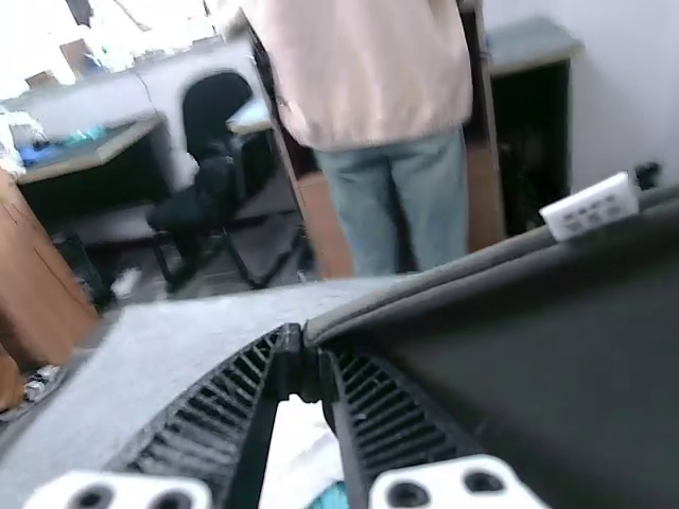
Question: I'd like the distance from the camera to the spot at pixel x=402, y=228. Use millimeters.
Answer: The camera is 1287 mm from the spot at pixel x=402, y=228.

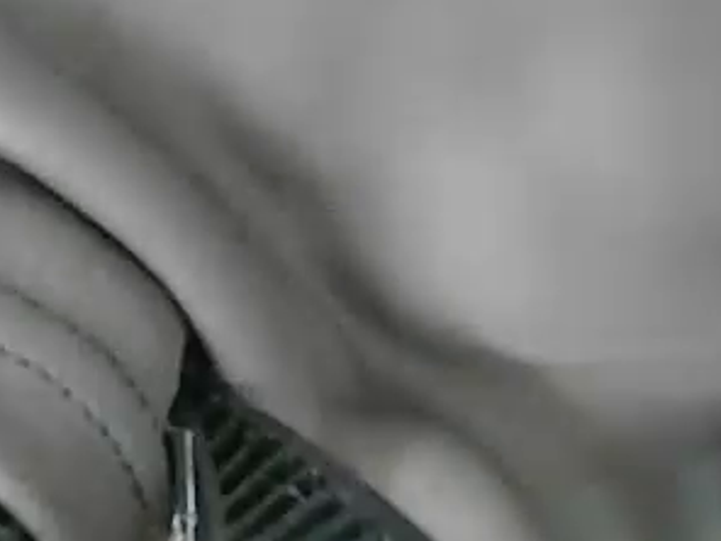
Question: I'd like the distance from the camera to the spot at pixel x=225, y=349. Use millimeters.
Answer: The camera is 155 mm from the spot at pixel x=225, y=349.

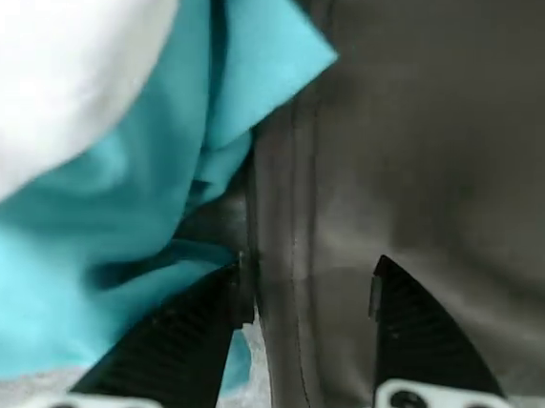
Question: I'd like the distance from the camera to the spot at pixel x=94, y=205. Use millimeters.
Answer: The camera is 98 mm from the spot at pixel x=94, y=205.

